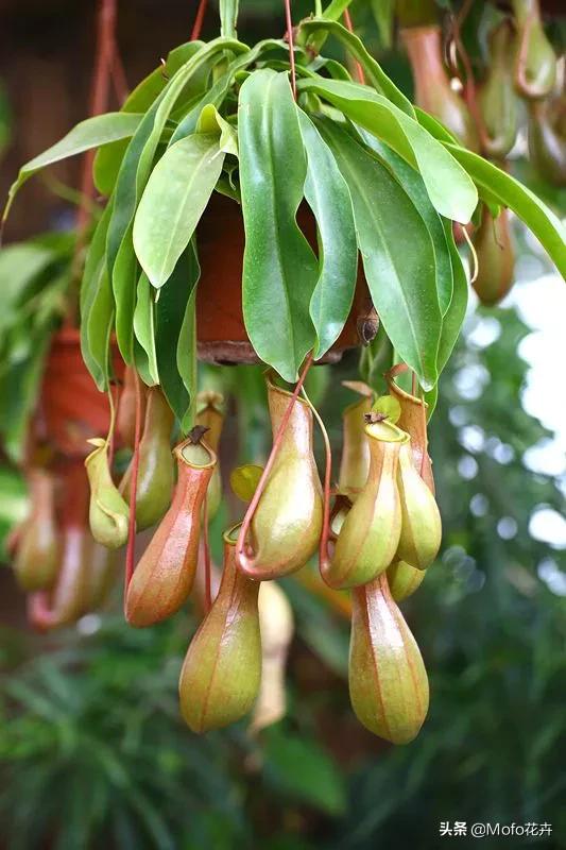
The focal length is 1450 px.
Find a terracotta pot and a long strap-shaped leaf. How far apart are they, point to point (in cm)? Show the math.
Terracotta pot: pixel (228, 289), depth: about 119.1 cm
Long strap-shaped leaf: pixel (135, 188), depth: about 112.4 cm
Offset across the image: about 10.0 cm
Depth offset = 119.1 - 112.4 = 6.7 cm
Total distance = sqrt(offset across the image^2 + depth offset^2) = sqrt(10.0^2 + 6.7^2) = 12.0 cm
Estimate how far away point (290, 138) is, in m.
1.080
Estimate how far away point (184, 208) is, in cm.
106.4
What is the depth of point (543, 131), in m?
1.561
